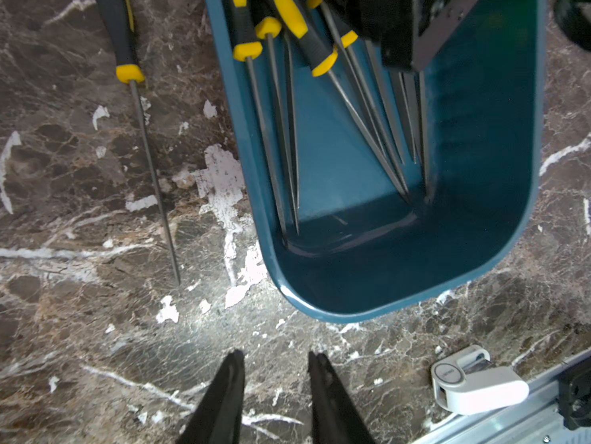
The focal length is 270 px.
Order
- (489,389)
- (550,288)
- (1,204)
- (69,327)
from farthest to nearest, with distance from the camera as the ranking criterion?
(550,288) > (489,389) > (69,327) > (1,204)

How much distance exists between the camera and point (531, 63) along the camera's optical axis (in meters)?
0.150

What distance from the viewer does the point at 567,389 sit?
321 mm

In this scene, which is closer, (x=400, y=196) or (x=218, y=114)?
(x=218, y=114)

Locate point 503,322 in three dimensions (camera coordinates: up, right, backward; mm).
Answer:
(-93, 205, -283)

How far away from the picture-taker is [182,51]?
0.497 ft

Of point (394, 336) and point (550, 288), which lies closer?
point (394, 336)

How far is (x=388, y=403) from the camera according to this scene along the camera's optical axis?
0.837 ft

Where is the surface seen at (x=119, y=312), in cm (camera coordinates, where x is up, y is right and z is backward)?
(-5.5, -11.5, -16.7)

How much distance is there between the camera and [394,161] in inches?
8.04

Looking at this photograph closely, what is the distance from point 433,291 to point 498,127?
0.339ft

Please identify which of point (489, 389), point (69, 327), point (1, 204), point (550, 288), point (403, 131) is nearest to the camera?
point (1, 204)

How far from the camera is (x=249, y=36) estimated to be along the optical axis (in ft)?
0.486

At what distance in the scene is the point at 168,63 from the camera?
150 millimetres

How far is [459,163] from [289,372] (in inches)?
7.67

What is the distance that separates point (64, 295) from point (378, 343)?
23.5cm

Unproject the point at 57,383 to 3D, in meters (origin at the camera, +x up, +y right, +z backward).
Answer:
(-0.097, -0.153, -0.163)

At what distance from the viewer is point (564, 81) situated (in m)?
0.249

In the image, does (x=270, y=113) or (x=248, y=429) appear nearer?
(x=270, y=113)

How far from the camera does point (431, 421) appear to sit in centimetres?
27.8

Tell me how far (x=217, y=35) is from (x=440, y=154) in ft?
0.582

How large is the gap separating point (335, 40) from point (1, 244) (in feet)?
0.755

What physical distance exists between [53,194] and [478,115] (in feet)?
0.867
